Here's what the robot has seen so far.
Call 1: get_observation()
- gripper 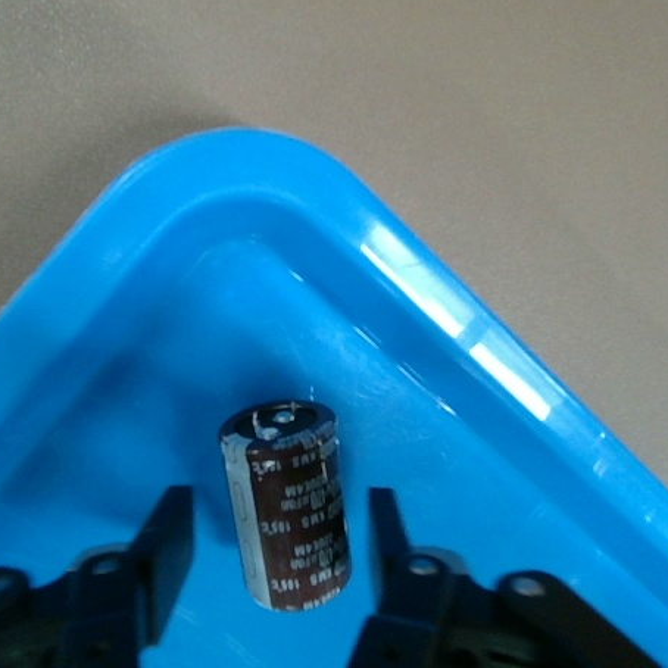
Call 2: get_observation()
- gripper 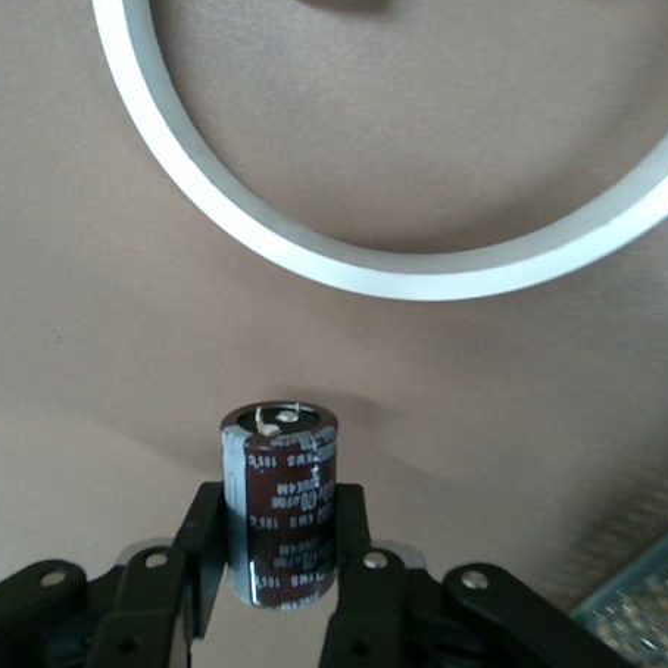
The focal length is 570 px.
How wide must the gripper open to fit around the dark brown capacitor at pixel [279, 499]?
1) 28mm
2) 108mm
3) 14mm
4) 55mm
1
